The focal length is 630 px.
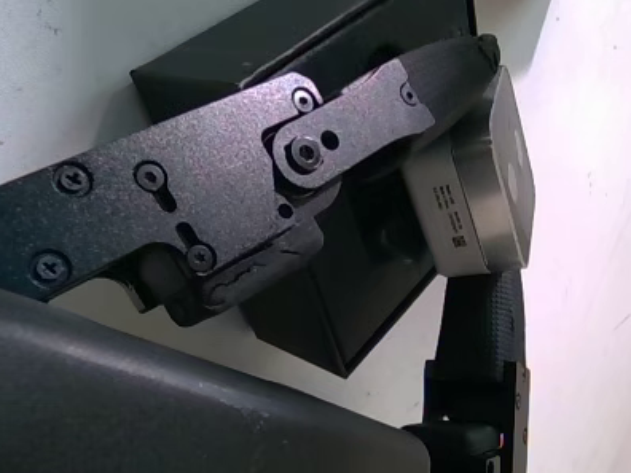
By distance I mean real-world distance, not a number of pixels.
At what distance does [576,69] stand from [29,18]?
27.9 centimetres

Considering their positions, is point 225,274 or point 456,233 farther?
point 456,233

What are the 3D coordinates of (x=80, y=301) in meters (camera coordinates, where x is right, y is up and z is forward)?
(-0.055, -0.015, 0.151)

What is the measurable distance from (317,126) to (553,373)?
1.257ft

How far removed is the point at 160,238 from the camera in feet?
0.266

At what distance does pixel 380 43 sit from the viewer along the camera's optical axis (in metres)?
0.150

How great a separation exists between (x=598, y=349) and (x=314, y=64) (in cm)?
44.5

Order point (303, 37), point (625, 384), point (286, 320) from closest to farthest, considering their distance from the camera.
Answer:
point (303, 37)
point (286, 320)
point (625, 384)

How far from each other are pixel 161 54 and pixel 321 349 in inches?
3.23

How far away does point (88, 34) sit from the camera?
0.141 m

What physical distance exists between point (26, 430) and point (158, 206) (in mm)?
35

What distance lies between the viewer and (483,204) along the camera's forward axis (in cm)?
13.0

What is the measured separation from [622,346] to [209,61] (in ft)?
1.749

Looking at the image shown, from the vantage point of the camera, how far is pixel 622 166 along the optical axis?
0.424m

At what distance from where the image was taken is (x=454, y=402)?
140 millimetres

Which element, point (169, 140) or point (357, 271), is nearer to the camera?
point (169, 140)

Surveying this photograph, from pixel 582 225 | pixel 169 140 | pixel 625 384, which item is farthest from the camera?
pixel 625 384

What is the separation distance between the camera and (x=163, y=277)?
3.38 inches

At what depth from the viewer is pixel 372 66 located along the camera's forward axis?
0.491ft

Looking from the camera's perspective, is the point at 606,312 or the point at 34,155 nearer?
the point at 34,155

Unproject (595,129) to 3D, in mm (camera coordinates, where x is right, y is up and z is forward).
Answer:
(169, 65, 368)

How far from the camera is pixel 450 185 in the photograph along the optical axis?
0.129 meters

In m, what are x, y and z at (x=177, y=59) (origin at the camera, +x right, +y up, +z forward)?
(-0.030, 0.038, 0.143)
